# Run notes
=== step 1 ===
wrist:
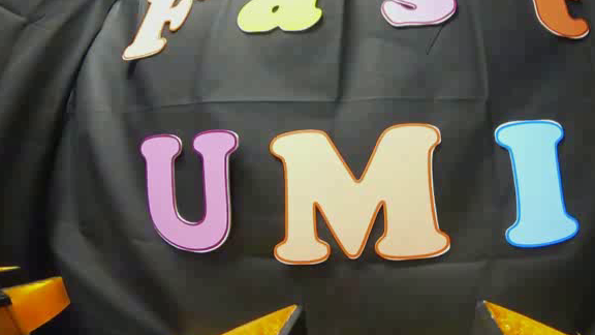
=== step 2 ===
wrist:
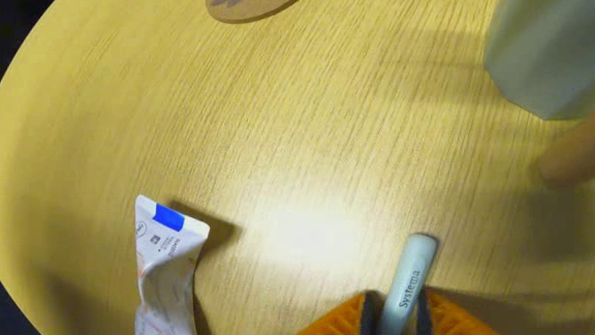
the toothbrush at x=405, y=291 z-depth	135 millimetres
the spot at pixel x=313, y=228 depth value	163 millimetres
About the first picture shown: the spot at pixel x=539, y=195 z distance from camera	553 millimetres
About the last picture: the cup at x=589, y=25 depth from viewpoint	67 millimetres
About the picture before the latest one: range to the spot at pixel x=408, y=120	674 millimetres
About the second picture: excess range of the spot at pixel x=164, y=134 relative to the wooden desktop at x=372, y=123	38 millimetres
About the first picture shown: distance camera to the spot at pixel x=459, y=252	600 millimetres
